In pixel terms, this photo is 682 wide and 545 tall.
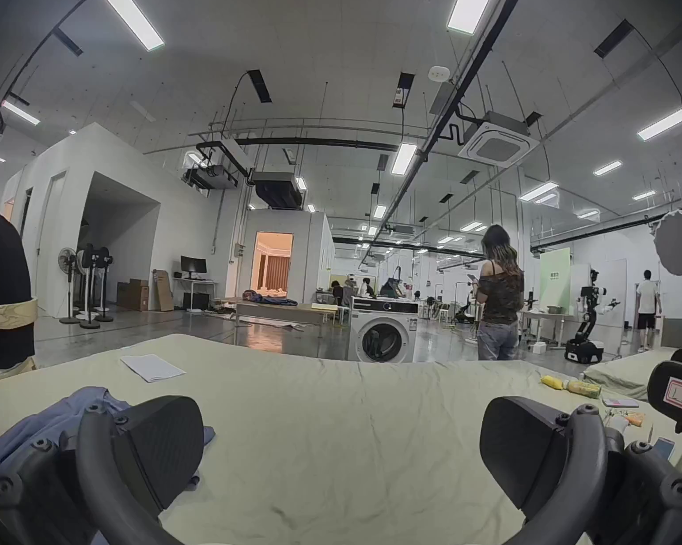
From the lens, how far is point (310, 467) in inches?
14.69

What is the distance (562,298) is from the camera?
381.8cm

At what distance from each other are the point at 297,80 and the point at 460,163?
5548 millimetres

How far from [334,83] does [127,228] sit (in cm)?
562.1

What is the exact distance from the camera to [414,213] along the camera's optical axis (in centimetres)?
918.6

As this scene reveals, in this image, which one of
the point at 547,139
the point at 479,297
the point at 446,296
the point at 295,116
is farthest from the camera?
the point at 446,296

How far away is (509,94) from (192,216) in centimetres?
791.9

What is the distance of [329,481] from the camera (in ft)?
1.11

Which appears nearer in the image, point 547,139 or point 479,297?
point 479,297

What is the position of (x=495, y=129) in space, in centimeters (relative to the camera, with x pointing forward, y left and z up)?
(272.5, -217.0, 203.5)

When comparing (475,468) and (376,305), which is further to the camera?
(376,305)

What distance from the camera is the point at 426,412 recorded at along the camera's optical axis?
0.62 meters

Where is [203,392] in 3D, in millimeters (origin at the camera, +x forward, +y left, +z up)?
(581, 385, -336)

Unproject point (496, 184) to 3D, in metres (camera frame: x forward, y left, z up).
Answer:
(6.633, -4.896, 2.818)

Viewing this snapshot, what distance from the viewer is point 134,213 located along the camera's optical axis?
14.058 ft

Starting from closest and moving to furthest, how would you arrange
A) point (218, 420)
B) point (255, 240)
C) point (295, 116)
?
point (218, 420) < point (295, 116) < point (255, 240)

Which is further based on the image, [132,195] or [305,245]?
[305,245]

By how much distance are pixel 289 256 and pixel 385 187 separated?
15.360 feet

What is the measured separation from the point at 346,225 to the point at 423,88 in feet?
17.89

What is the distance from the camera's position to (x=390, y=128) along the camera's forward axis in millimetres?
5860

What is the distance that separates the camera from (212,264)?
20.246ft

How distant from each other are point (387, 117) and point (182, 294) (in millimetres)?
6684

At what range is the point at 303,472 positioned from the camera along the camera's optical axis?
353 millimetres
